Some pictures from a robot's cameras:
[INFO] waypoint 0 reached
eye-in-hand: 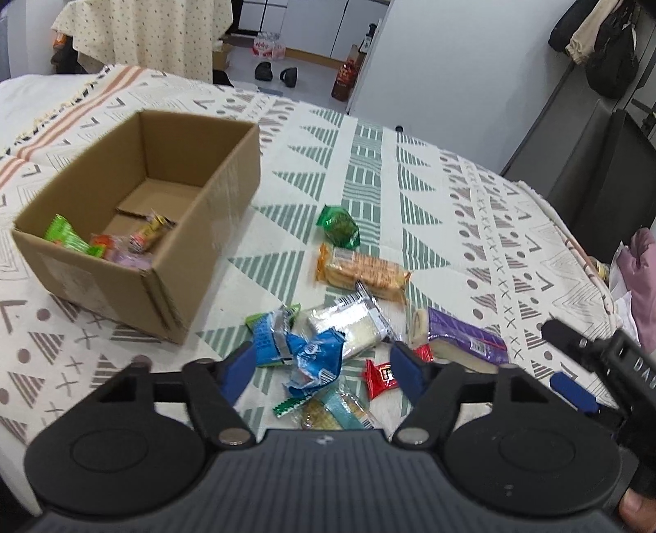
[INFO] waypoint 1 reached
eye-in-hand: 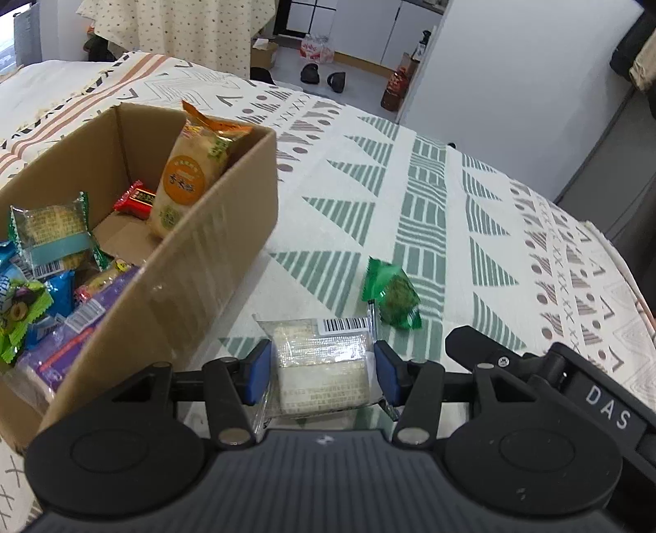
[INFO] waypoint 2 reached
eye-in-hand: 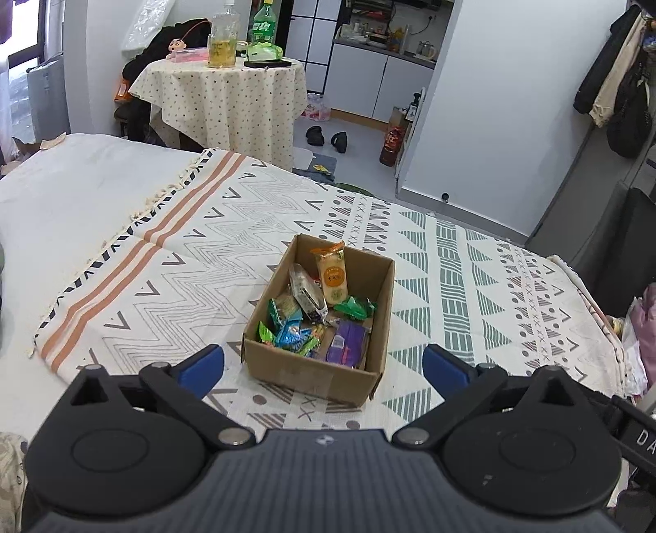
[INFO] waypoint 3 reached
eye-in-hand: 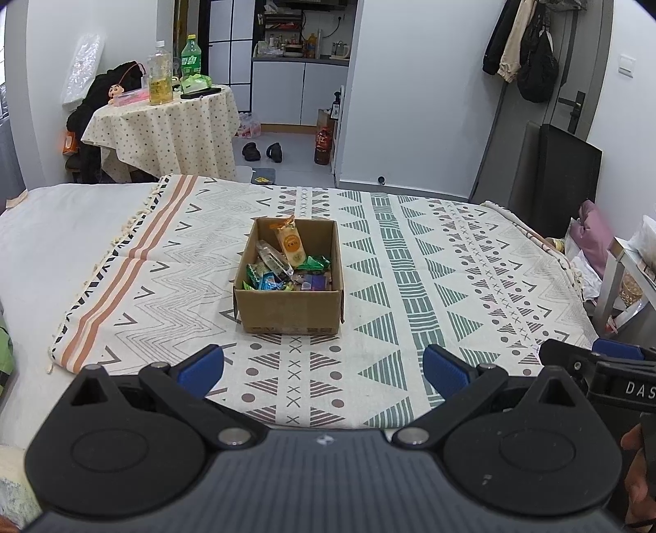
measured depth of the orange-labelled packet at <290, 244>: 549mm
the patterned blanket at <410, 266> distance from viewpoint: 645mm
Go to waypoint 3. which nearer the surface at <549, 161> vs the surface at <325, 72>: the surface at <549, 161>
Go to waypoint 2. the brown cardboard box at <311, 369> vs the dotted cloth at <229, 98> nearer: the brown cardboard box
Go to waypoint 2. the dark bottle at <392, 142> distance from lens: 1866mm
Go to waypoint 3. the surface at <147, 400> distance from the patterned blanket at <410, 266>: 618mm
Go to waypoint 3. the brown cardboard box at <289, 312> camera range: 428mm
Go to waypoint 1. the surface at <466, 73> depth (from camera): 1001mm
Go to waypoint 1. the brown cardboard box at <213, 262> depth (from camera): 139mm
